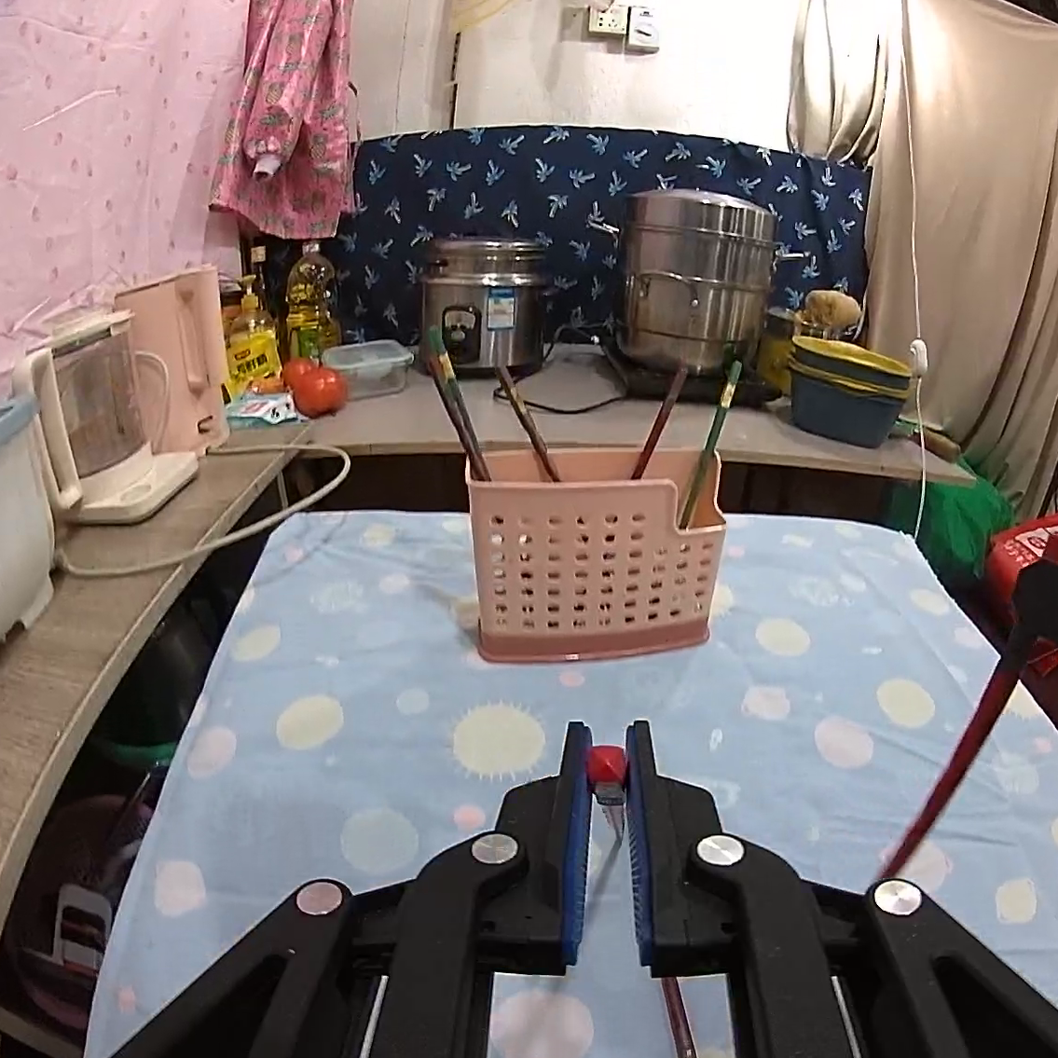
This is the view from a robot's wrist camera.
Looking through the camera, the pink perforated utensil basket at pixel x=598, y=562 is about 15.7 inches away.
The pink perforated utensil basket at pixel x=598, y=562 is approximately 7.1 inches in width.
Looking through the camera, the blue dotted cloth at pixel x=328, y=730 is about 14.1 inches away.
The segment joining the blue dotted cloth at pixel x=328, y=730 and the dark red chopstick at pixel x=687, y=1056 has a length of 12.0 inches.
